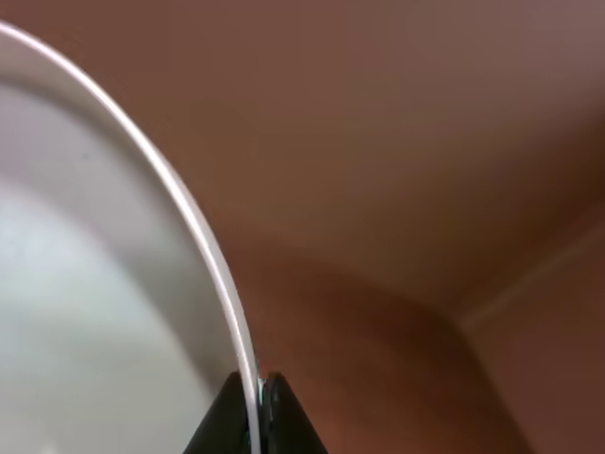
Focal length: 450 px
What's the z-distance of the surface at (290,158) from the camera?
The camera sees the surface at (290,158) at a depth of 60.9 cm.
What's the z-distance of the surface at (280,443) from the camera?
The camera sees the surface at (280,443) at a depth of 6.3 cm.
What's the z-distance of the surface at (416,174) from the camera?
The camera sees the surface at (416,174) at a depth of 68.9 cm.
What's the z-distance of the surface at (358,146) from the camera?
The camera sees the surface at (358,146) at a depth of 62.6 cm.
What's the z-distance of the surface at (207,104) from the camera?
The camera sees the surface at (207,104) at a depth of 52.8 cm.
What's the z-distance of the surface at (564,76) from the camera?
The camera sees the surface at (564,76) at a depth of 63.6 cm.
